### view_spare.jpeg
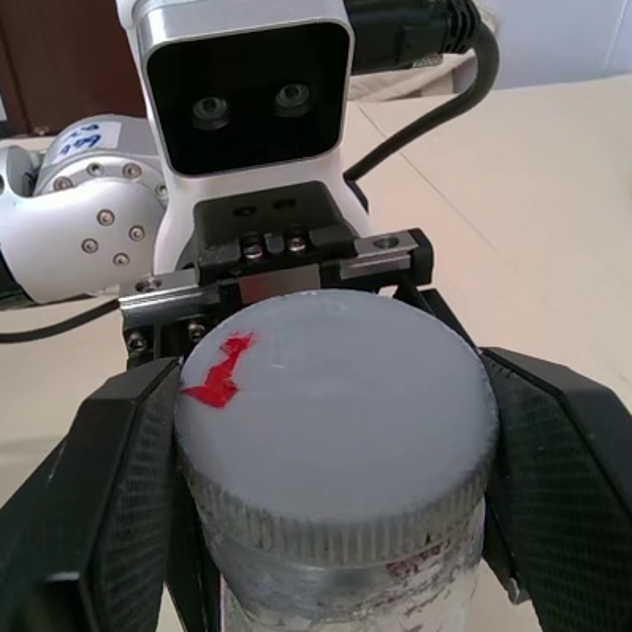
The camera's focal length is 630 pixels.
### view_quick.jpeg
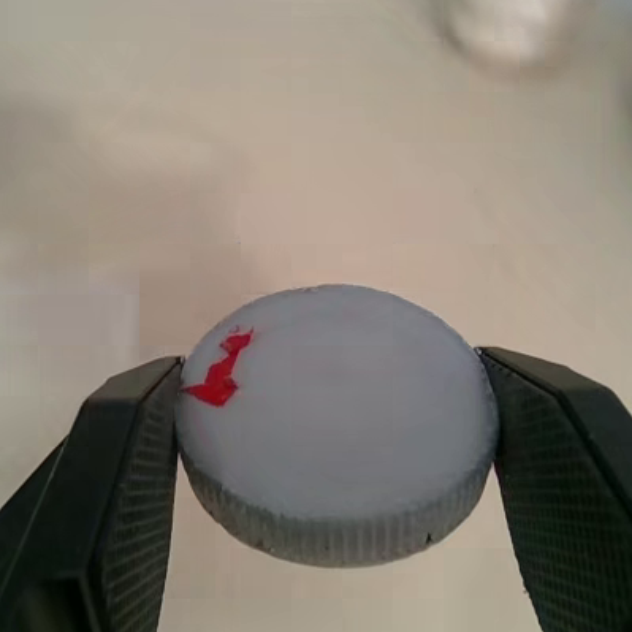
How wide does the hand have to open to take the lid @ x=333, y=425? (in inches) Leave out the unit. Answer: 1.8
